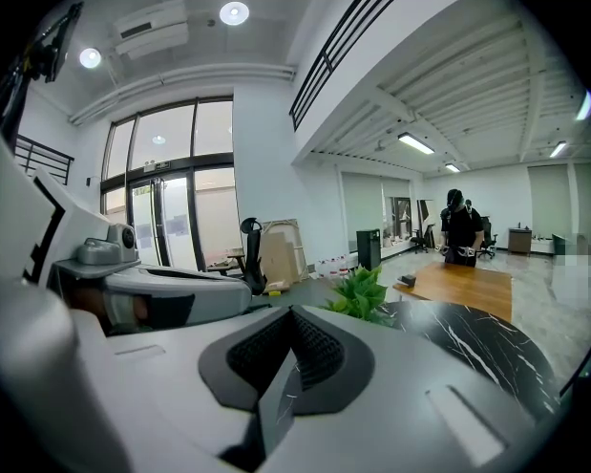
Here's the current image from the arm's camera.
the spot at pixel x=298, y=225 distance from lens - 2.9 m
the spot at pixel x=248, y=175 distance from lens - 2.6 m
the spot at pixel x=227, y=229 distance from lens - 2.8 m
